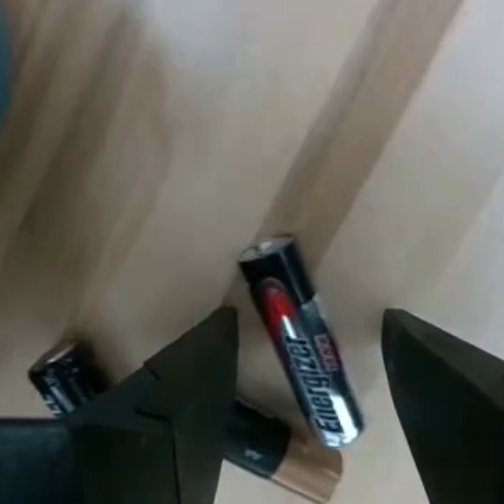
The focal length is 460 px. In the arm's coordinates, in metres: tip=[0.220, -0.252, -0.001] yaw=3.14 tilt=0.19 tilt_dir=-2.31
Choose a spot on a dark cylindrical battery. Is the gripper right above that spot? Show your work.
Dark cylindrical battery: pixel (284, 298)
Going straight down, the gripper lands at: (308, 336)
Offset right in the image ≈ -0.007 m
Offset up in the image ≈ 0.011 m
Image right, in the arm's axes = (cos(yaw), sin(yaw)) = (cos(3.14), sin(3.14)) = (-1.000, 0.002)
Image up, in the arm's axes = (-sin(yaw), cos(yaw)) = (-0.002, -1.000)
Move = offset right * image right + offset up * image up = -0.007 * (-1.000, 0.002) + 0.011 * (-0.002, -1.000) = (0.007, -0.011) m
New position = tip + move = (0.220, -0.252) + (0.007, -0.011) = (0.227, -0.263) m
Distance to move = sqrt(0.007^2 + (-0.011)^2) = 0.013 m
Lined up (within 0.02 m)? 0.013 < 0.02, so yes
